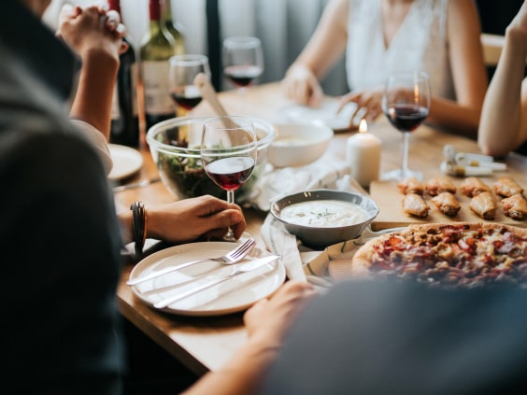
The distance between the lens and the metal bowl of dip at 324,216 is 152cm.
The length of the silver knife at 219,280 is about 20cm.
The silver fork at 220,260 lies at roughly 142cm from the camera.
